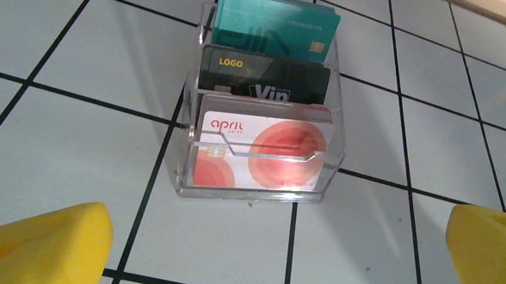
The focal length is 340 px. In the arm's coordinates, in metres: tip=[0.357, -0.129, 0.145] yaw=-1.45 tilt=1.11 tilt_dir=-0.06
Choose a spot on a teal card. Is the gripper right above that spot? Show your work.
Teal card: at (271, 31)
Where the gripper would land: (197, 282)
Offset right in the image ≈ 0.023 m
Offset up in the image ≈ 0.155 m
Image right, in the arm's axes = (cos(yaw), sin(yaw)) = (cos(-1.45), sin(-1.45)) = (0.121, -0.993)
Image up, in the arm's axes = (-sin(yaw), cos(yaw)) = (0.993, 0.121)
Move = offset right × image right + offset up × image up = 0.023 × (0.121, -0.993) + 0.155 × (0.993, 0.121) = (0.157, -0.004) m
Goal = tip + move = (0.357, -0.129) + (0.157, -0.004) = (0.514, -0.133) m
Distance to move = √(0.157² + (-0.004)²) = 0.157 m
Lined up (within 0.02 m)? 0.157 ≥ 0.02, so no
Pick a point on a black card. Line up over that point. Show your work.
Black card: at (262, 78)
Where the gripper would land: (197, 282)
Offset right in the image ≈ 0.021 m
Offset up in the image ≈ 0.119 m
Image right, in the arm's axes = (cos(yaw), sin(yaw)) = (cos(-1.45), sin(-1.45)) = (0.121, -0.993)
Image up, in the arm's axes = (-sin(yaw), cos(yaw)) = (0.993, 0.121)
Move = offset right × image right + offset up × image up = 0.021 × (0.121, -0.993) + 0.119 × (0.993, 0.121) = (0.121, -0.006) m
Goal = tip + move = (0.357, -0.129) + (0.121, -0.006) = (0.478, -0.135) m
Distance to move = √(0.121² + (-0.006)²) = 0.121 m
Already lined up (within 0.02 m)? 0.121 ≥ 0.02, so no
